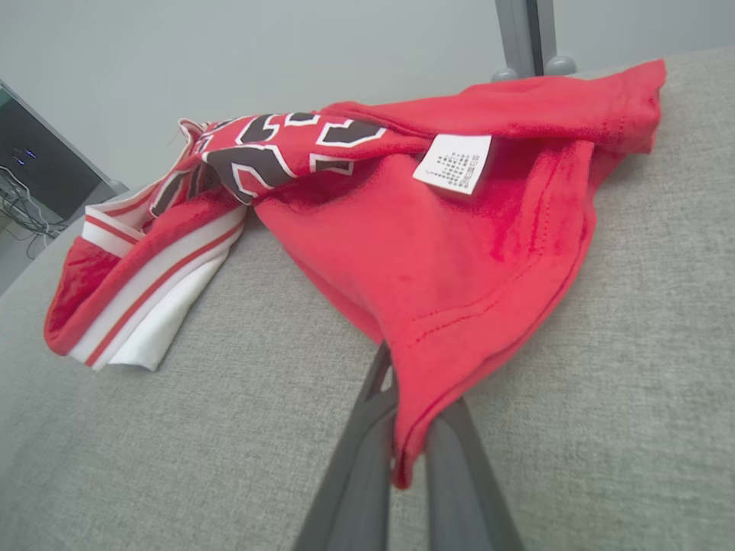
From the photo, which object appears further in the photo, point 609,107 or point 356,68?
point 356,68

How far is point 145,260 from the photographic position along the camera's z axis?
0.667 feet

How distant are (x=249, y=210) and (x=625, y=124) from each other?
8.51 inches

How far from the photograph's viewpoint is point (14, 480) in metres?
0.196

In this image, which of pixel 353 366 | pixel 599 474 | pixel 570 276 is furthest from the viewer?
pixel 353 366

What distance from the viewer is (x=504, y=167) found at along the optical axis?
156 millimetres

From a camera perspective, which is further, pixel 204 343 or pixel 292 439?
pixel 204 343

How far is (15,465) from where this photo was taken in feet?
0.669

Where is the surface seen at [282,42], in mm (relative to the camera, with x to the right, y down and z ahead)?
(-126, -345, 597)

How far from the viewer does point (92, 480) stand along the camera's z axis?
168 millimetres

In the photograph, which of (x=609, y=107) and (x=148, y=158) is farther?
(x=148, y=158)

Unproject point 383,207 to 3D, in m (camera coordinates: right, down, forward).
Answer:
(0.006, -0.027, 0.153)

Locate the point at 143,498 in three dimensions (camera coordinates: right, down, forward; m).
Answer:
(-0.088, 0.087, 0.147)

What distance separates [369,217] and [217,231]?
0.116 m

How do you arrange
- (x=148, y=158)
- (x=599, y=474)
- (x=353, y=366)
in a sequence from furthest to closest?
(x=148, y=158) > (x=353, y=366) > (x=599, y=474)

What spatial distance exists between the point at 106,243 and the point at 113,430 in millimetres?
94

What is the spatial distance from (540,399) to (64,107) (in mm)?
1073

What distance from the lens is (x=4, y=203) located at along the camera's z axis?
1674 mm

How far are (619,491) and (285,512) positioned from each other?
96mm

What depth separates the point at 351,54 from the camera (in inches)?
22.71

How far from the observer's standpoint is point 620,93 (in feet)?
0.464

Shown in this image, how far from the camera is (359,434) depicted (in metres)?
0.069

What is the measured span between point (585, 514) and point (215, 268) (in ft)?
0.699
